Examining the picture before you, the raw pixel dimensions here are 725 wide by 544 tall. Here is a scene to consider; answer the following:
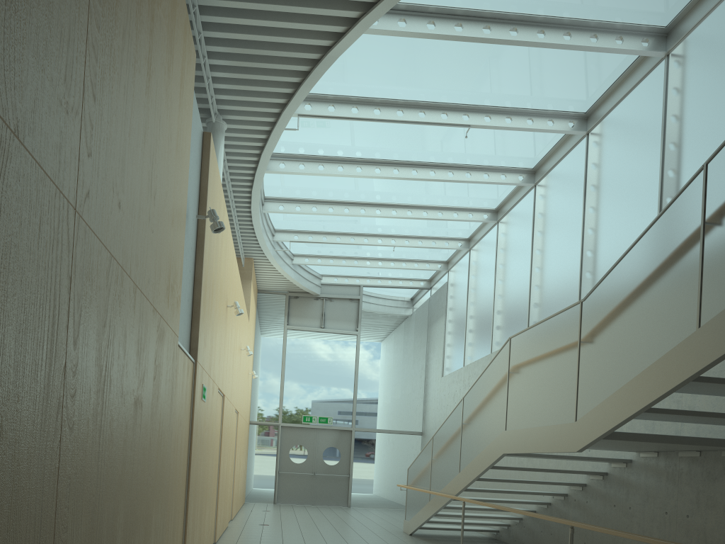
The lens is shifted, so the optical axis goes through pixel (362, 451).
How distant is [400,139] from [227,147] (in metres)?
2.54

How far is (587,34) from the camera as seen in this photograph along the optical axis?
6466mm

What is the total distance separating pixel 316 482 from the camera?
16.3 m

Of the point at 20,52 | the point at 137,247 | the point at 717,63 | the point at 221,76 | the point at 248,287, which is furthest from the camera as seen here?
the point at 248,287

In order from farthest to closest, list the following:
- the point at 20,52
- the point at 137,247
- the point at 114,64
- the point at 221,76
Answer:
the point at 221,76, the point at 137,247, the point at 114,64, the point at 20,52

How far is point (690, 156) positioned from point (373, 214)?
6240 millimetres

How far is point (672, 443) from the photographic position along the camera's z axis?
482cm

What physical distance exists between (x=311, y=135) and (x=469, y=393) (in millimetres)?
4484

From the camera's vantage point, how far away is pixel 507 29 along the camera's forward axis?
20.8ft

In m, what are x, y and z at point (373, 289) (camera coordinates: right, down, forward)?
(0.30, -4.46, 16.50)

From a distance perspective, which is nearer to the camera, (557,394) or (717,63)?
(557,394)

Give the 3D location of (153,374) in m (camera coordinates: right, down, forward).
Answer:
(-1.23, -0.46, 3.54)

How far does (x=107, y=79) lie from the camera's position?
2.38 meters

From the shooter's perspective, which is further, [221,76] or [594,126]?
[594,126]

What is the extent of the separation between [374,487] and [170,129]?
13209 mm

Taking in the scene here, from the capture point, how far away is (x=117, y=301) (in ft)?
8.84

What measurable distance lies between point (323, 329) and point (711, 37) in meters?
11.3

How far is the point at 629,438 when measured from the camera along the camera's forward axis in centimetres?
477

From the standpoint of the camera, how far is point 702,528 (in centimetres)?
559

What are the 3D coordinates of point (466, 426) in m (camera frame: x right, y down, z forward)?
(1.34, -0.34, 7.79)

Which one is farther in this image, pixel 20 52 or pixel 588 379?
pixel 588 379

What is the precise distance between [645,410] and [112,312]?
10.9ft

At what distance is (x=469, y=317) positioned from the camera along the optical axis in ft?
43.0
